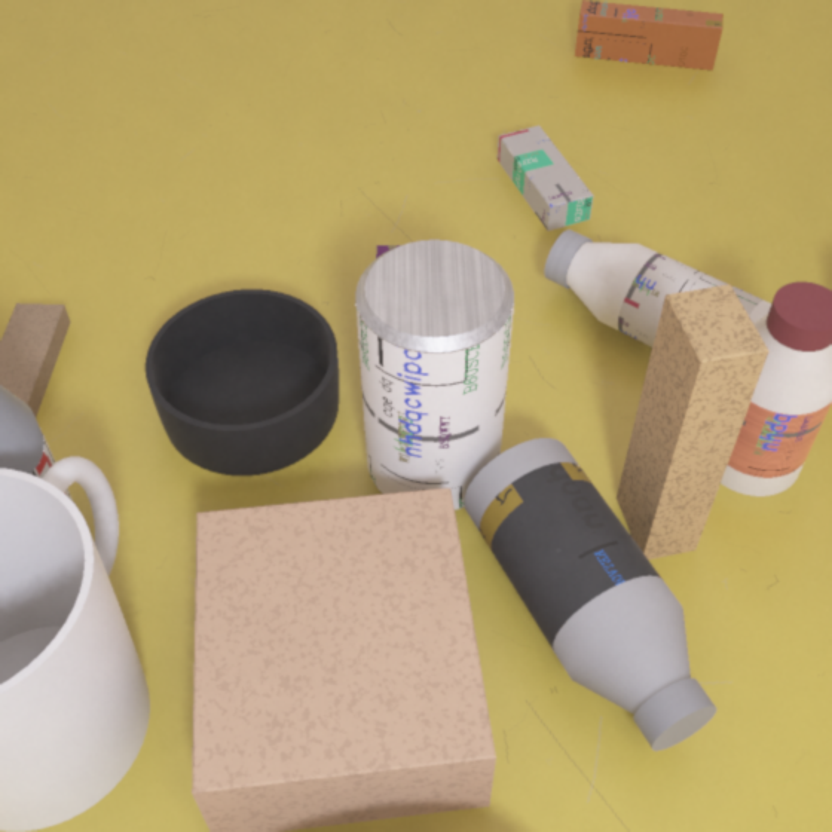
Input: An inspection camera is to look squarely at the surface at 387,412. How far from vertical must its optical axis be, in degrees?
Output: about 90°
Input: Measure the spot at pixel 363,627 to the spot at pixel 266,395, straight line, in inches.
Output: about 7.0 in
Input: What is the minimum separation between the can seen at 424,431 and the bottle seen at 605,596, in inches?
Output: about 0.4 in
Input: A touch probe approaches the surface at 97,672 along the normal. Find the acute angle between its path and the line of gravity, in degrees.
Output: about 88°
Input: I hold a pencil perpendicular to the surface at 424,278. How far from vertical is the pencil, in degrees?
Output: about 0°
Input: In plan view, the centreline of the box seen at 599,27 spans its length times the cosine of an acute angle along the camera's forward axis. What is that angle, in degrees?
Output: about 78°
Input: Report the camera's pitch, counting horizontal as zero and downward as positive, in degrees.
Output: about 51°
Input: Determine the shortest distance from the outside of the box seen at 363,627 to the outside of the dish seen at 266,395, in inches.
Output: about 2.1 in
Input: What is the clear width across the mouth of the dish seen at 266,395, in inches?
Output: about 3.5 in
